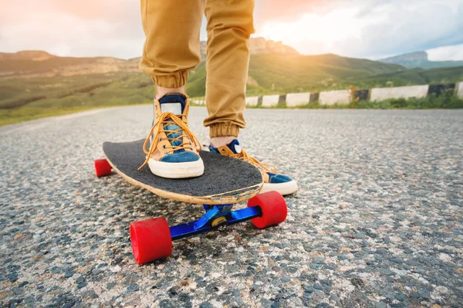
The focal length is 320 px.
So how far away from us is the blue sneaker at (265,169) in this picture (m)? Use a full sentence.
Along the camera's viewing axis, the blue sneaker at (265,169) is 0.786 metres out.
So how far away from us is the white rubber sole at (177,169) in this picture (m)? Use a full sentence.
Along the camera's viewing axis, the white rubber sole at (177,169) is 0.619 metres out.
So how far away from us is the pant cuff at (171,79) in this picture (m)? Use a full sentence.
Along the camera's viewing axis, the pant cuff at (171,79) is 0.714 metres out.
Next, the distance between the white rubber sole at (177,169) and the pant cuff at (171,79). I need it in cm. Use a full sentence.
Taking depth into account, the white rubber sole at (177,169) and the pant cuff at (171,79) are 21.7 centimetres apart.
